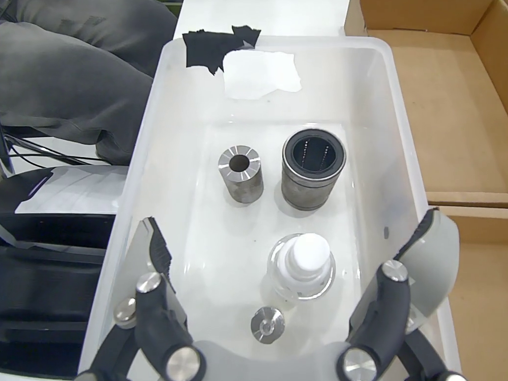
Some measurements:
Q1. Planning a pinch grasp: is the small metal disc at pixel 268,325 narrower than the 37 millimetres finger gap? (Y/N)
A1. Y

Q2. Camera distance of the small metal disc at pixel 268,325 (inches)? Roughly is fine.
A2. approximately 7 inches

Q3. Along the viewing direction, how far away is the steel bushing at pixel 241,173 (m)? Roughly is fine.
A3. approximately 0.21 metres

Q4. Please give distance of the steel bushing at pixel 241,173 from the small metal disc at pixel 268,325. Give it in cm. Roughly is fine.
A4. approximately 12 centimetres

